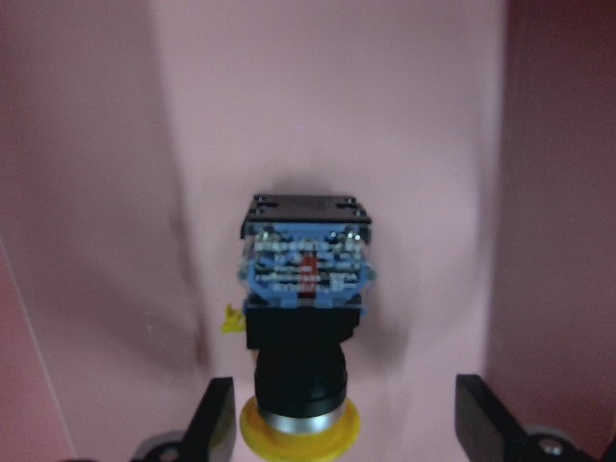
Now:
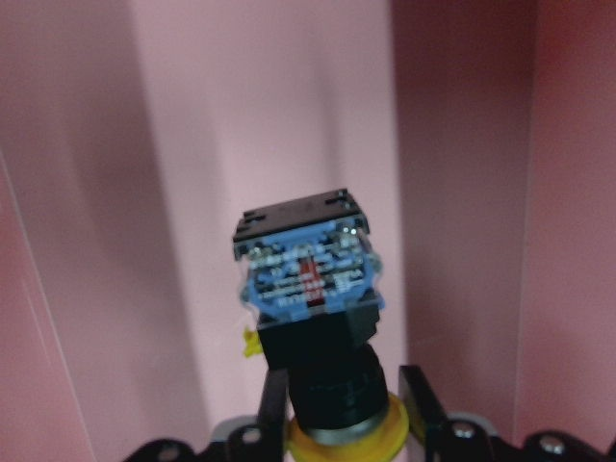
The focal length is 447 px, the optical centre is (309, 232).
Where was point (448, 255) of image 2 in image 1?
[555, 255]
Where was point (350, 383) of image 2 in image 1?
moved
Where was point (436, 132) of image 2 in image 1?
[562, 79]
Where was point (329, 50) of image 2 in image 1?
out of view
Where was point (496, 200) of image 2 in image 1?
out of view
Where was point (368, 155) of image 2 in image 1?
[460, 110]
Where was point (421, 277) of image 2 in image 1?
[514, 284]
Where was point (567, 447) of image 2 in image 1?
on the gripper
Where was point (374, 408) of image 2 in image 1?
moved
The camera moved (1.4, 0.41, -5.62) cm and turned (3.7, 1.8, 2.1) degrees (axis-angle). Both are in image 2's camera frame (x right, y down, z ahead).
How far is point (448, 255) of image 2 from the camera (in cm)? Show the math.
Same point in image 1: (555, 255)
Lens distortion: small
Corrected for the turn = (555, 255) rotated by (-3.7, -1.8, -2.1) degrees = (539, 275)
Shift in x = 539 - 448 = 91 px
Pixels from centre = 539 - 309 = 230 px
Depth = (focal length * move right - pixels from centre * move ahead) / shift = (447 * 1.4 - 230 * (-5.62)) / 91 = (625.8 - (-1292.6)) / 91 = 1918.4 / 91 = 21.1 cm
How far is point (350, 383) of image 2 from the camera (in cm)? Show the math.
Same point in image 1: it moved, so can't triangulate
Depth: about 11.9 cm
